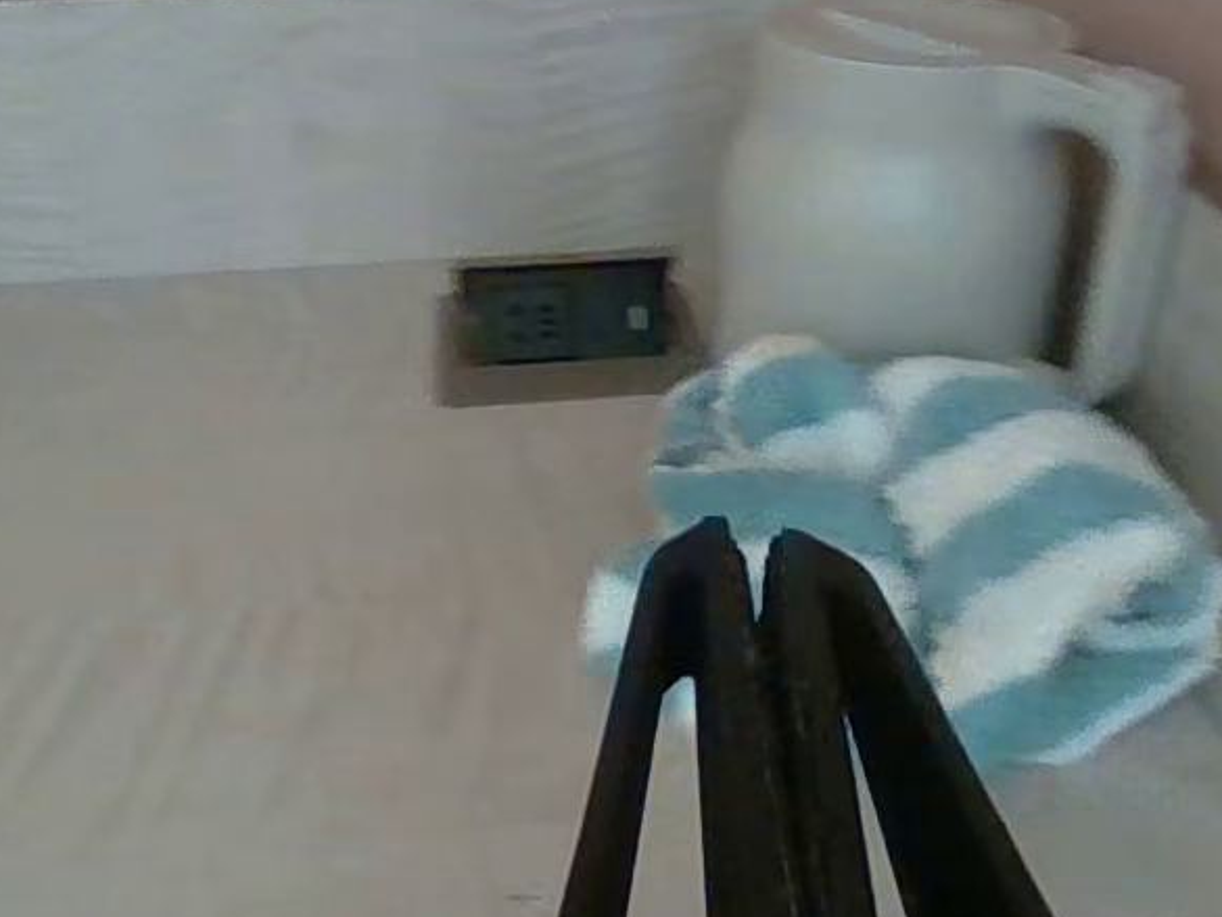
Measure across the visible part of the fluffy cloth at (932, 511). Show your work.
True span ≈ 20.0 cm
Edges: (724, 361), (1181, 691)
Span in pixels = √((1181 - 724)² + (691 - 361)²) = 564 px
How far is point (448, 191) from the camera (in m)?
0.784
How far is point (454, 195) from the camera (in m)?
0.787
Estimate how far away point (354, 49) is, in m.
0.730
